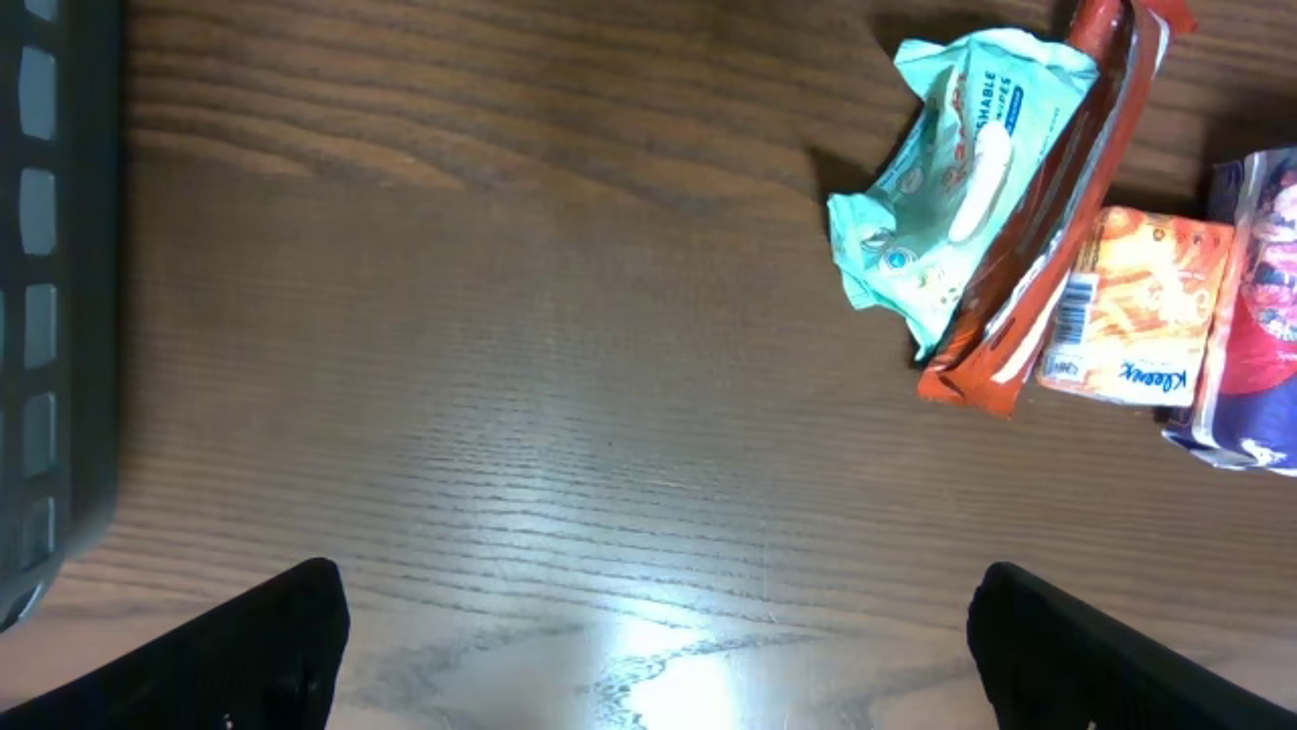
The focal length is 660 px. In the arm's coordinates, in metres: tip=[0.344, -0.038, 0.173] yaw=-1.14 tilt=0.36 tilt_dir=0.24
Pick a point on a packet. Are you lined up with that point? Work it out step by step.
Packet: at (1131, 315)
Going straight down, the gripper lands at: (619, 403)
Error right in the image ≈ 0.197 m
Error up in the image ≈ 0.038 m
Image right, in the arm's axes = (cos(yaw), sin(yaw)) = (cos(-1.14), sin(-1.14)) = (0.418, -0.909)
Image up, in the arm's axes = (-sin(yaw), cos(yaw)) = (0.909, 0.418)
Move = error right * image right + error up * image up = 0.197 * (0.418, -0.909) + 0.038 * (0.909, 0.418) = (0.117, -0.163) m
New position = tip + move = (0.344, -0.038) + (0.117, -0.163) = (0.461, -0.201) m
Distance to move = sqrt(0.117^2 + (-0.163)^2) = 0.201 m
Lined up (within 0.02 m)? 0.201 >= 0.02, so no
